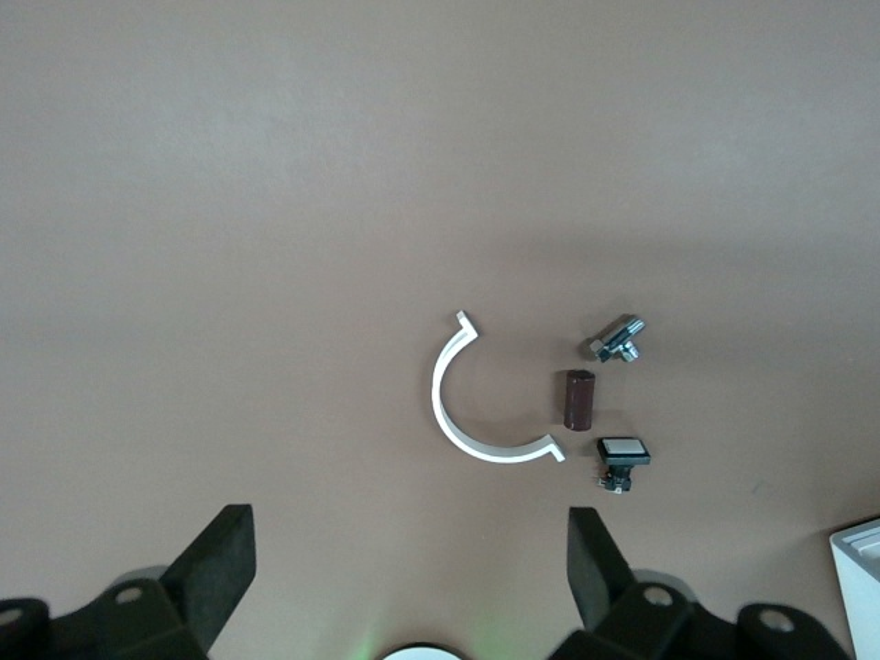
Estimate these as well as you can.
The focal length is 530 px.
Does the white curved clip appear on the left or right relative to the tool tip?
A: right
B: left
A
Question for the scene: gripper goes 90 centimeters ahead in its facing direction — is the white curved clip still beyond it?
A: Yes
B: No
B
